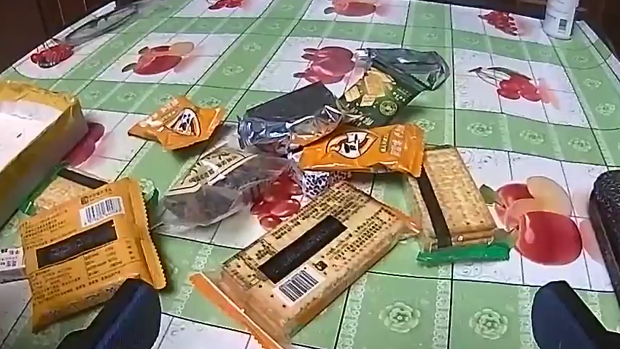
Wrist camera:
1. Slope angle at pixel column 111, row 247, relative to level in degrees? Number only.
19
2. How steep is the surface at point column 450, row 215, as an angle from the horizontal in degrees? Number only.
3
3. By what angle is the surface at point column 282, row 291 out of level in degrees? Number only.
3
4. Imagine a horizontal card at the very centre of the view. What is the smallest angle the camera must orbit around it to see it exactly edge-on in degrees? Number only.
41
